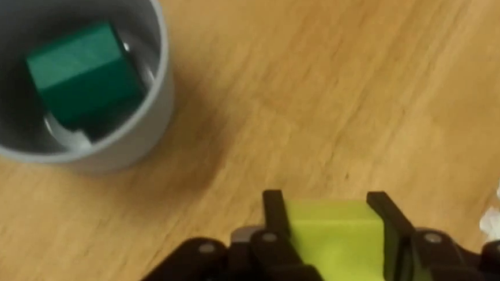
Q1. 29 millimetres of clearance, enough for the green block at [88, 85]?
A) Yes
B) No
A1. B)

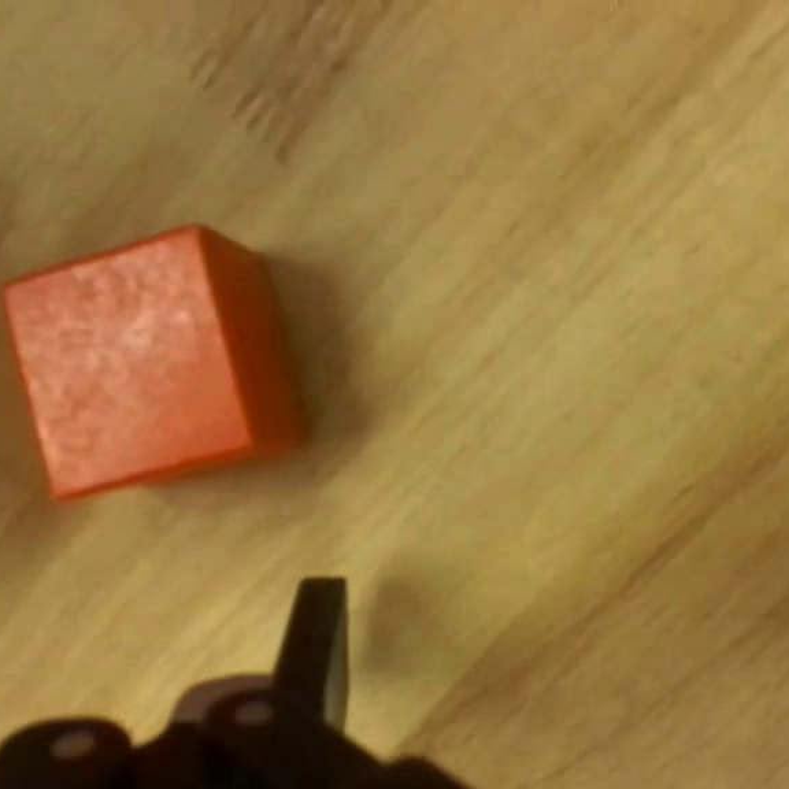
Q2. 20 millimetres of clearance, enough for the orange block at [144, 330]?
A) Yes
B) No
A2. B)

